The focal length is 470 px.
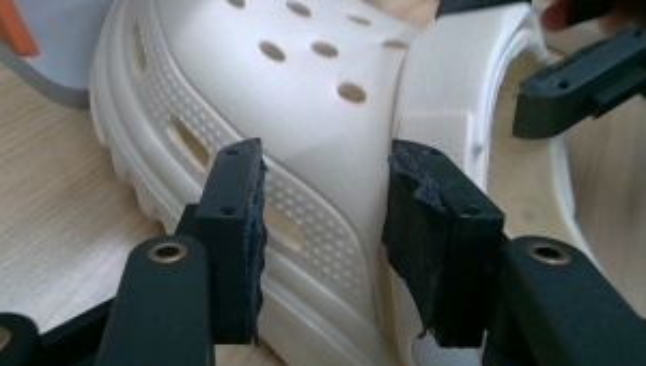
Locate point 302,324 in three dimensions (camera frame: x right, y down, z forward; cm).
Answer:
(-0.6, 4.0, 13.4)

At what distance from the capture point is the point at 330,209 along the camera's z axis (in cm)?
11.5

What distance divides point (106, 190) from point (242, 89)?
0.247 feet

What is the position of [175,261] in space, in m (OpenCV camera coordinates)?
(-0.022, 0.012, 0.068)

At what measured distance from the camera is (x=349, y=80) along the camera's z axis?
0.414 ft

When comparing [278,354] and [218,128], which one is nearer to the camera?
[218,128]

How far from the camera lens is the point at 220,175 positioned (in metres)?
0.09

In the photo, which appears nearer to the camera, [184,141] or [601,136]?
[184,141]

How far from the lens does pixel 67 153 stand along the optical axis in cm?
16.6

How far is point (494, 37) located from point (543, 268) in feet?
0.27

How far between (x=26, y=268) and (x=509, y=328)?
5.50 inches

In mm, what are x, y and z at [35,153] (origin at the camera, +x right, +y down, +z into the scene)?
(-105, -11, 160)

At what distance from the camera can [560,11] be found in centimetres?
21.0

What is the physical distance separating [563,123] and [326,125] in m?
0.08

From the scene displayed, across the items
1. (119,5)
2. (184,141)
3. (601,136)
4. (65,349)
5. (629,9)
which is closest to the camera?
(65,349)

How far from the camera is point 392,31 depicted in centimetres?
15.5

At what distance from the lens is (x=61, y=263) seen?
146mm

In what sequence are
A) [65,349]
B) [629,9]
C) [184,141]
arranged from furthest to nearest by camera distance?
[629,9]
[184,141]
[65,349]

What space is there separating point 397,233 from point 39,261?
117mm

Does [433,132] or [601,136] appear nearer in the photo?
[433,132]

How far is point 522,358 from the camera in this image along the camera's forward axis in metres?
0.07

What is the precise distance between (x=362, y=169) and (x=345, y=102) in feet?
0.06

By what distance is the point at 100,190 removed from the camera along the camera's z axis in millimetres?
164
